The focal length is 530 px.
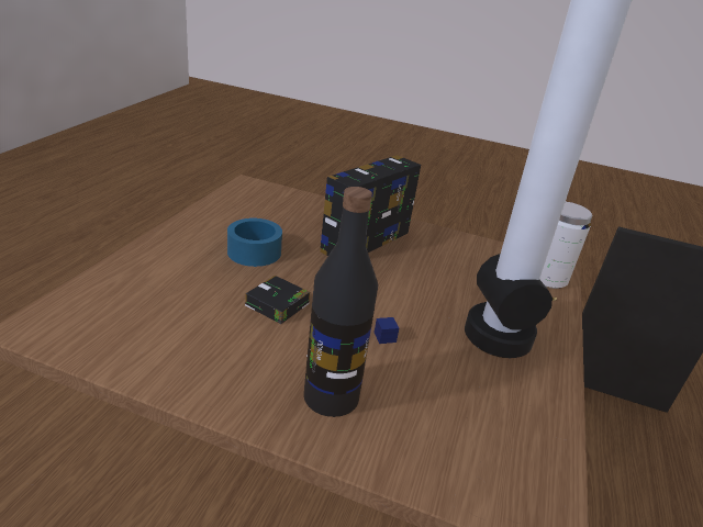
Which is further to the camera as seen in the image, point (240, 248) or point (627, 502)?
point (627, 502)

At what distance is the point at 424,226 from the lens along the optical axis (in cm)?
120.5

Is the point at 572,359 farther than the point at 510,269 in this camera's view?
Yes

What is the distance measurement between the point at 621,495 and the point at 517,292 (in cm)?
140.7

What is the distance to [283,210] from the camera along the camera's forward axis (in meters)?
1.195

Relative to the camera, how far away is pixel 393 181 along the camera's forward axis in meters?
1.033

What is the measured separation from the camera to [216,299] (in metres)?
0.884

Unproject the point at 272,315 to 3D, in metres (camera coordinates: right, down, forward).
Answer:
(-0.125, 0.083, 0.848)

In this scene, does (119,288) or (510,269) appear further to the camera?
(119,288)

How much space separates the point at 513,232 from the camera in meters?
0.767

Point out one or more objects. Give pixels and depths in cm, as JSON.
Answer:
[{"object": "box", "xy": [386, 204], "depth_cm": 104.7}, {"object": "jar", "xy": [566, 245], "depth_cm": 98.1}, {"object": "cube", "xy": [386, 329], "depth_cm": 82.1}]

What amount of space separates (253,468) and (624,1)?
1589 mm

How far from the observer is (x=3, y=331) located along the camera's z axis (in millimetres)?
762

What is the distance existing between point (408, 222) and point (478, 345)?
379mm

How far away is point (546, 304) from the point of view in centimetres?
80.0

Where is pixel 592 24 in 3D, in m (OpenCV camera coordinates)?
(0.275, -0.272, 0.609)

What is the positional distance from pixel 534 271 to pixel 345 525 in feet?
3.745

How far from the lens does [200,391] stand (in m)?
0.706
